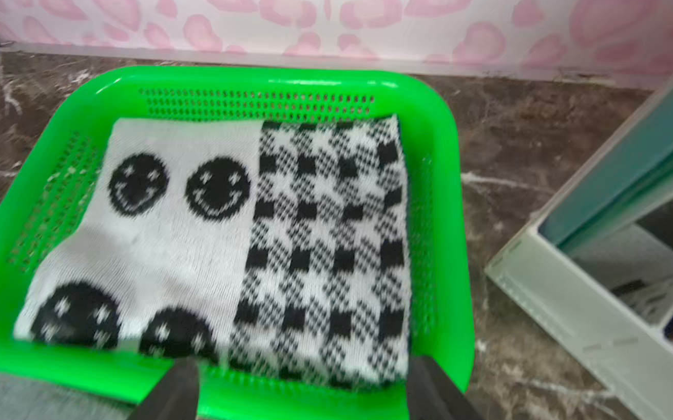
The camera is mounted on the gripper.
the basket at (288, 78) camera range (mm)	316
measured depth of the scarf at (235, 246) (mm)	295
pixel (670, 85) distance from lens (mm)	168
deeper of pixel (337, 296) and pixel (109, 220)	pixel (109, 220)
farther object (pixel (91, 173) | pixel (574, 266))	pixel (91, 173)
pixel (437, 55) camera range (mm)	462
